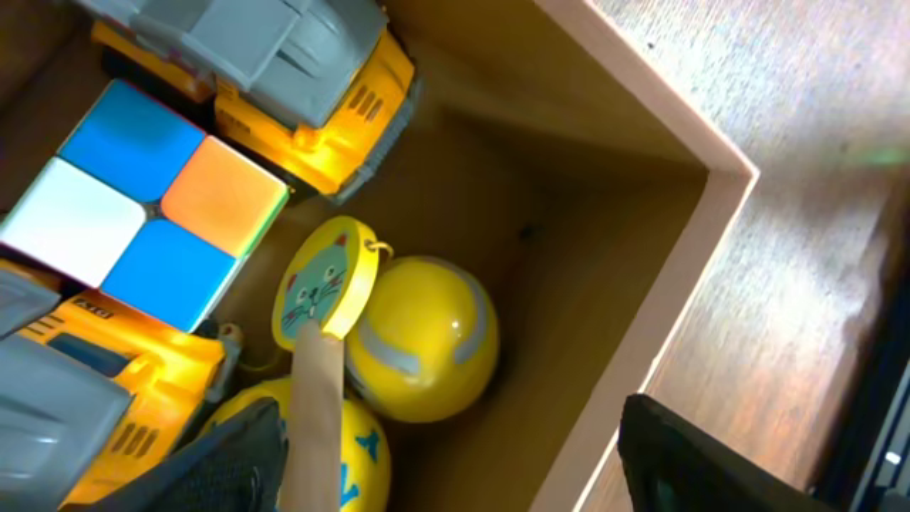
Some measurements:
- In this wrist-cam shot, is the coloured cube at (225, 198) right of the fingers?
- no
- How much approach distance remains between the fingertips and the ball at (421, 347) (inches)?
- 1.7in
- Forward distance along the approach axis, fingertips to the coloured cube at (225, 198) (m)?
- 0.050m
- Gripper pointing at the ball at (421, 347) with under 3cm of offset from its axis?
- yes
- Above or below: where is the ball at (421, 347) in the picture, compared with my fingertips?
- above
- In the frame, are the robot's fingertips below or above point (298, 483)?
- above
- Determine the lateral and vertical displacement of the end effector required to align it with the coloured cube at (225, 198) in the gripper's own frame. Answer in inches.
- 2.5in left / 1.2in up
